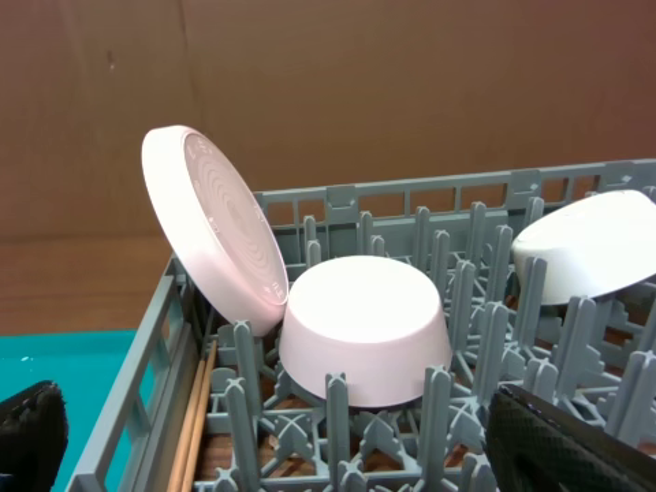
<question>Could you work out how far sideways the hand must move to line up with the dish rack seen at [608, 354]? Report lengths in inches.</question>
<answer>Right by 10 inches</answer>
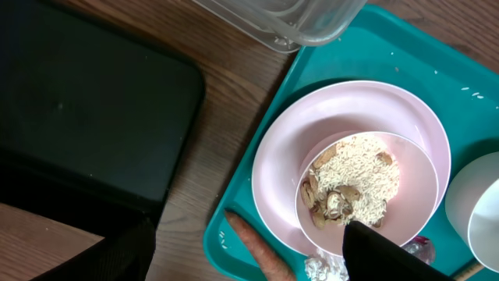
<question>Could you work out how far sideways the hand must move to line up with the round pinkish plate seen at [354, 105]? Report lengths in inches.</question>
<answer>Right by 4 inches</answer>
